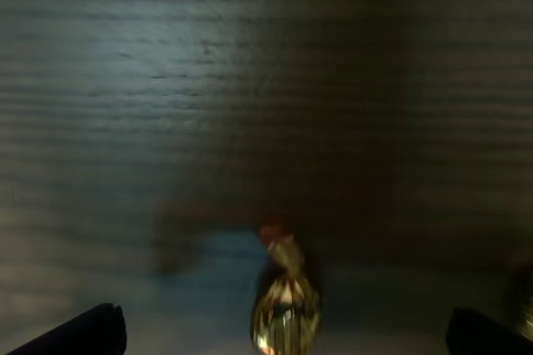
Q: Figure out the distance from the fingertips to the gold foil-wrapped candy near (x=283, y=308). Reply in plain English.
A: The gold foil-wrapped candy near (x=283, y=308) sits 0.8 centimetres from the gripper's fingertips.
